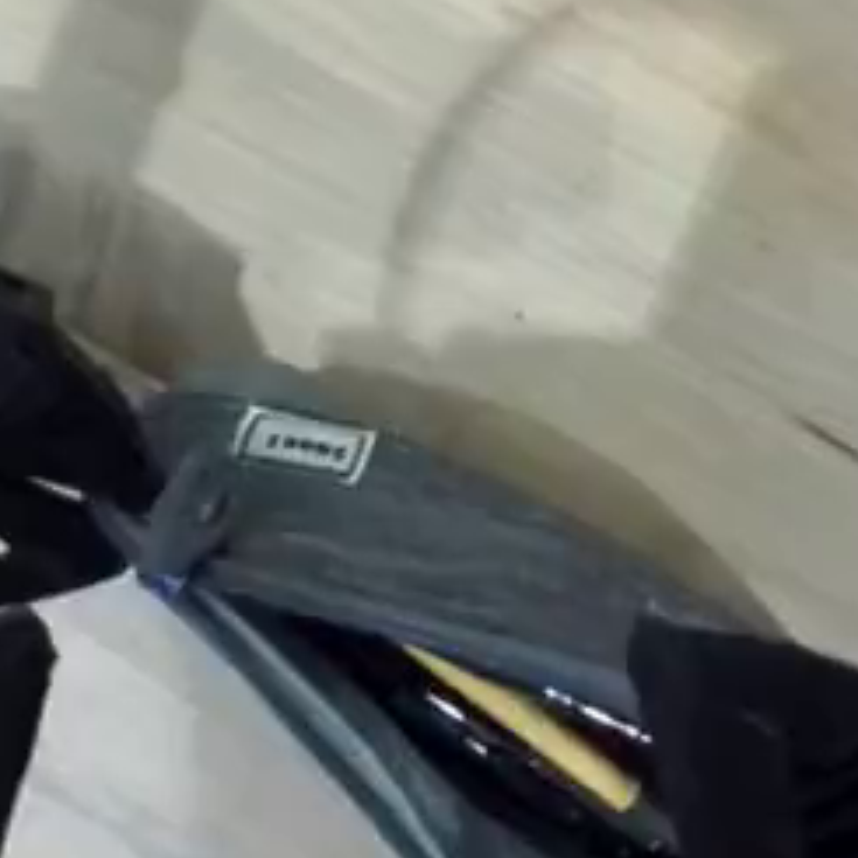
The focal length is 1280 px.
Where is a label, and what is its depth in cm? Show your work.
Pixel: (292, 439)
Edge pixels: (240, 428), (366, 458)
Span in pixels = √((366 − 240)² + (458 − 428)²) = 130 px
Real span ≈ 3.6 cm
Depth = focal length × real span / span in pixels = 1280 × 3.6 / 130 = 35.4 cm
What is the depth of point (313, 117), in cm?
35.9
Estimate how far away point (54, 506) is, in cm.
31.7
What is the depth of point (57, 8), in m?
0.368
